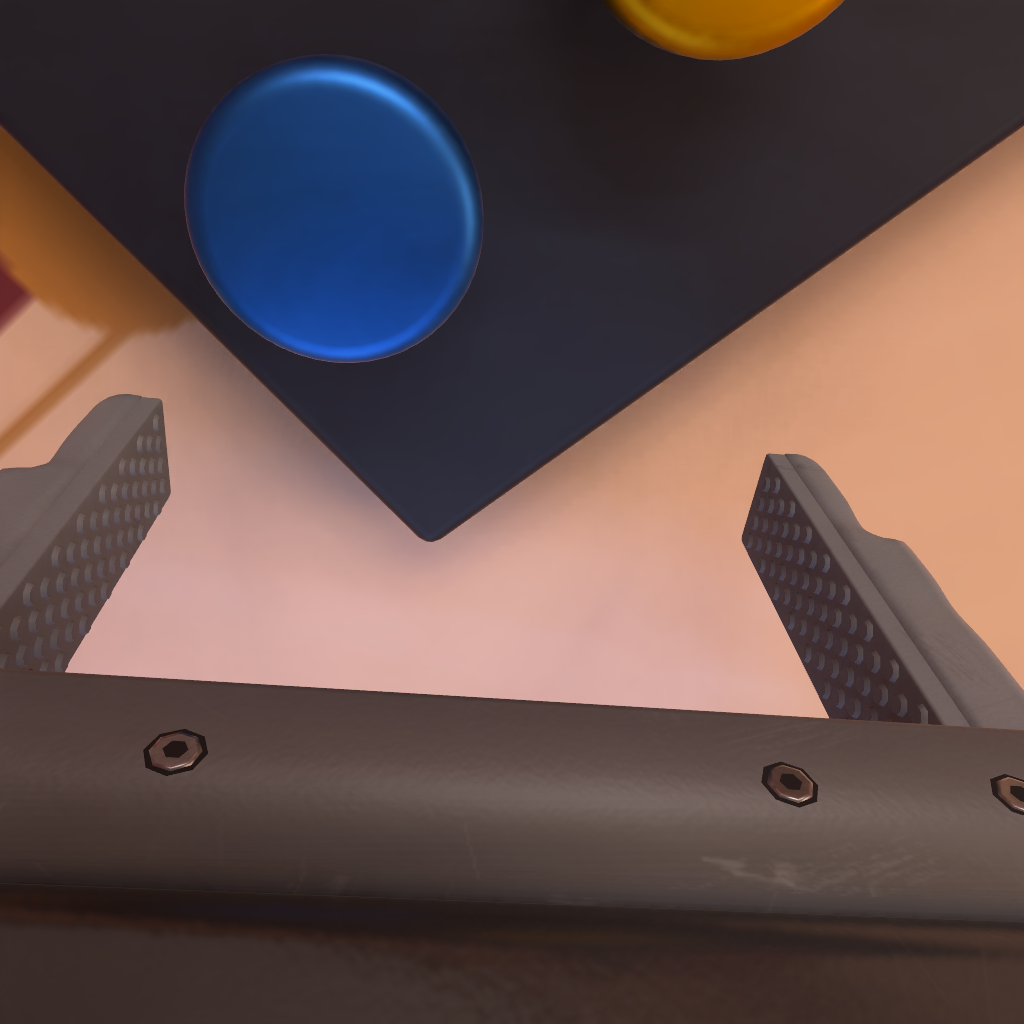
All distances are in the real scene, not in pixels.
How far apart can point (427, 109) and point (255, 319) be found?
4.0cm

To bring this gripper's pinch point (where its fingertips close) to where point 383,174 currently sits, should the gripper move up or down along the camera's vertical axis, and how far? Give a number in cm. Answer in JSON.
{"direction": "up", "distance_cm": 4.0}

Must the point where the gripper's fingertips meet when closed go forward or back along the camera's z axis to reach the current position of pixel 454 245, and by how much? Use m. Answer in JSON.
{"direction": "back", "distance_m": 0.036}

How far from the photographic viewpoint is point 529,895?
0.205 feet

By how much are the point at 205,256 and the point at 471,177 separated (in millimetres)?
41

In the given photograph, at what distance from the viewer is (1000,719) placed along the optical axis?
0.103 meters

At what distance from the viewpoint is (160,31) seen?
137 mm

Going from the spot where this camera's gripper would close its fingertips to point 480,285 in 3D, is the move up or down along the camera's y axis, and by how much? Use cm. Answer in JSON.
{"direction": "up", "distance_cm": 3.4}

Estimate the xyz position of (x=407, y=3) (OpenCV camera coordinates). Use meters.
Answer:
(-0.016, -0.080, 0.136)

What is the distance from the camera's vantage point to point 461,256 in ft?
0.423

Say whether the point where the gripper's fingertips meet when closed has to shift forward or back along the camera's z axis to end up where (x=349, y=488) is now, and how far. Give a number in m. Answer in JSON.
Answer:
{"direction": "forward", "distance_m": 0.039}

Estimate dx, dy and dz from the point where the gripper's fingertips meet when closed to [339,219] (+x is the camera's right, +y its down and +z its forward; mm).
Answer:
(-17, -35, -38)

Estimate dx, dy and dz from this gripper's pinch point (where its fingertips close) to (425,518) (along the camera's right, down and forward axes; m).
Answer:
(-0.010, 0.009, 0.021)

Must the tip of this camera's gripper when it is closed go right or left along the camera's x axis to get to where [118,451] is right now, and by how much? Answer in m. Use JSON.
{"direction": "left", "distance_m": 0.053}

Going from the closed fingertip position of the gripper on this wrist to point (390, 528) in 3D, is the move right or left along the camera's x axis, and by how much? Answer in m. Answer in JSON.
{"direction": "left", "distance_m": 0.021}

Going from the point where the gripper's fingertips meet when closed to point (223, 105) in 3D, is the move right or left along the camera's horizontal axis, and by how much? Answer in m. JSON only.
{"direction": "left", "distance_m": 0.032}

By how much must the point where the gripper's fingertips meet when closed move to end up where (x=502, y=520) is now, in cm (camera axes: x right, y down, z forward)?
(0.6, 0.9, 4.5)

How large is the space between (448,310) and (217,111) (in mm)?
42

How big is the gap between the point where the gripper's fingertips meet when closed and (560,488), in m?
0.045

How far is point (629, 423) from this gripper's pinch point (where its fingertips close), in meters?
0.050
